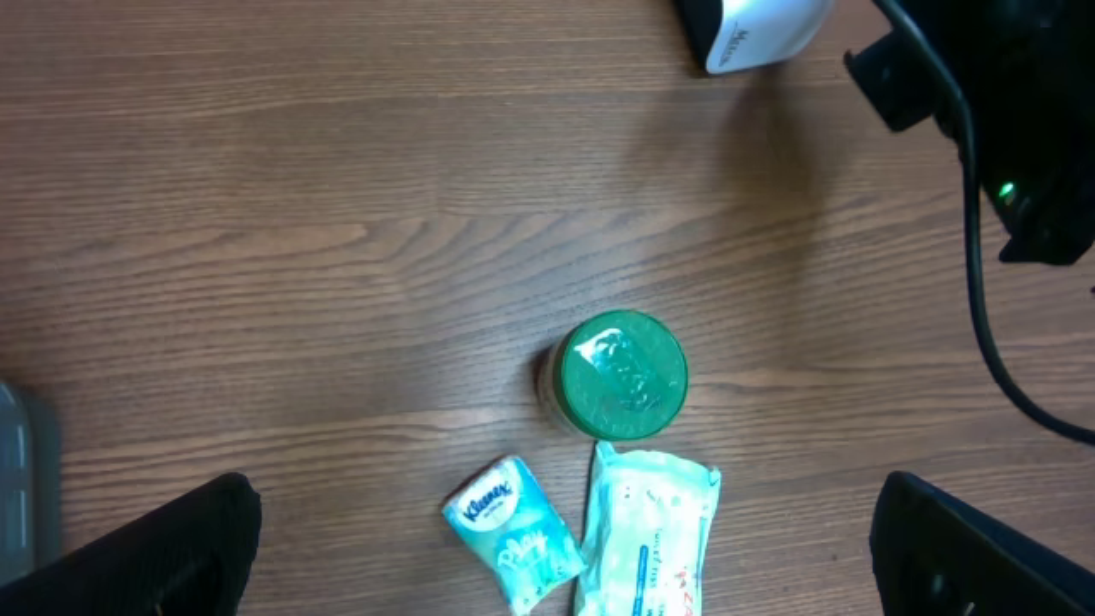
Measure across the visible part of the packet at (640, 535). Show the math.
Actual size ≈ 6.8 cm
Edge pixels: (587, 528), (706, 545)
Apparent size = √((706 − 587)² + (545 − 528)²) = 120 px
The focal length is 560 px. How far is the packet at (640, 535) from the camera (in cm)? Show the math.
Depth = focal length × actual size ÷ apparent size = 560 × 6.8 ÷ 120 = 31.7 cm
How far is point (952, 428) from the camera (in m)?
0.388
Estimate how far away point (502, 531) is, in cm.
30.0
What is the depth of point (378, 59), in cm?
37.9
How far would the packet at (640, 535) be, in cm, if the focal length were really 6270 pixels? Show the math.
Depth = focal length × actual size ÷ apparent size = 6270 × 6.8 ÷ 120 = 355.3 cm
